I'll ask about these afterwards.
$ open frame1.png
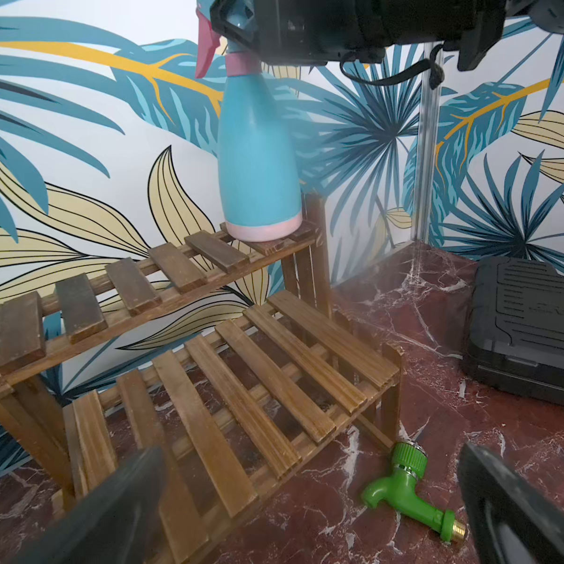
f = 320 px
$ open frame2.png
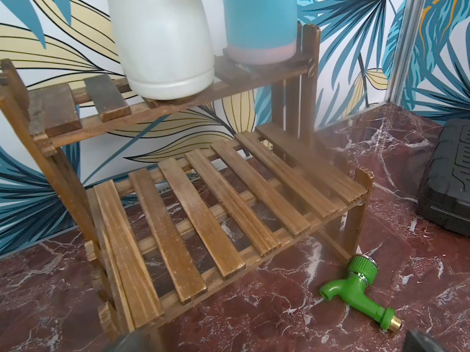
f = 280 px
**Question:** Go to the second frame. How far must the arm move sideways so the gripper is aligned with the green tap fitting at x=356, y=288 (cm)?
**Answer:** 11.8 centimeters to the right

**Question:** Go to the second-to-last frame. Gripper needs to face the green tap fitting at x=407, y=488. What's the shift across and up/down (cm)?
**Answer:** 10.9 centimeters to the right / 26.8 centimeters down

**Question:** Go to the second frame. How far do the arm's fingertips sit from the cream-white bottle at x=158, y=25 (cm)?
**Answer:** roughly 22.6 centimeters

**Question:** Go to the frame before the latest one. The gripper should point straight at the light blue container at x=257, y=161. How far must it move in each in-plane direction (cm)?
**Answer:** 4.8 centimeters to the left / 4.9 centimeters up

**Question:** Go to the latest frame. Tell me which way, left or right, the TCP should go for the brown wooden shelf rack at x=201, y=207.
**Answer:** left

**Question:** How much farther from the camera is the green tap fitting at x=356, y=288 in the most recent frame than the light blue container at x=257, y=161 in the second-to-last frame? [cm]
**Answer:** 10.4 centimeters

